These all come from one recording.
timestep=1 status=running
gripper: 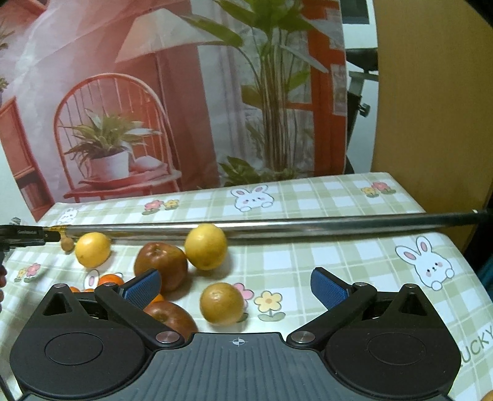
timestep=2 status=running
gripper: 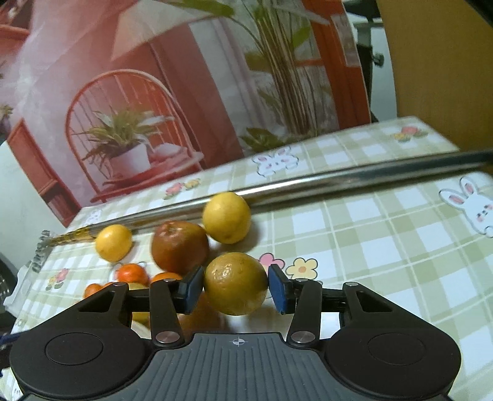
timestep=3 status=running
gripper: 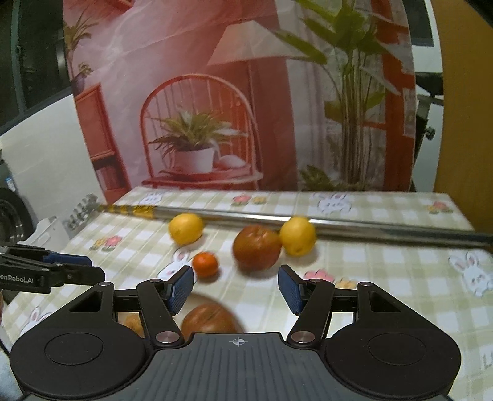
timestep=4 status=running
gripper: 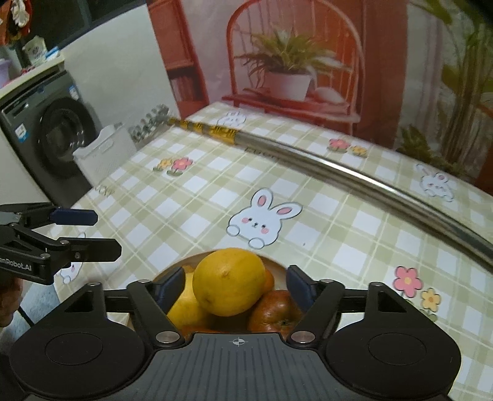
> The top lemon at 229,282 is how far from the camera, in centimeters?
16.3 cm.
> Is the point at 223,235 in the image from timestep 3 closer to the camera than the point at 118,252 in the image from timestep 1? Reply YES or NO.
NO.
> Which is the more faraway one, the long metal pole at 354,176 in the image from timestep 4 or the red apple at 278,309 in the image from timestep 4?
The long metal pole.
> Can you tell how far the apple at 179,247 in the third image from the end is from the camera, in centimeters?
23.5 cm.
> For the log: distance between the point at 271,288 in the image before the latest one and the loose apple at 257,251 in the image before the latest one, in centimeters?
5.6 cm.
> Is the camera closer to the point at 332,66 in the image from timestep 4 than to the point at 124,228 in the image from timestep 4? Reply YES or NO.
NO.
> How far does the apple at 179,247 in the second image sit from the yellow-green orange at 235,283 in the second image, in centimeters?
12.9 cm.
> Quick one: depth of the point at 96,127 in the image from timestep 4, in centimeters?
128.7 cm.
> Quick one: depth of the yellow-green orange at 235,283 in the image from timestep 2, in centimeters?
12.1 cm.
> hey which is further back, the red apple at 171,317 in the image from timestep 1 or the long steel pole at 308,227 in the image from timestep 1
The long steel pole.
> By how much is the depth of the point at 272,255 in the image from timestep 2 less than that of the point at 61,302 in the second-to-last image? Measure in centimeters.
7.3 cm.
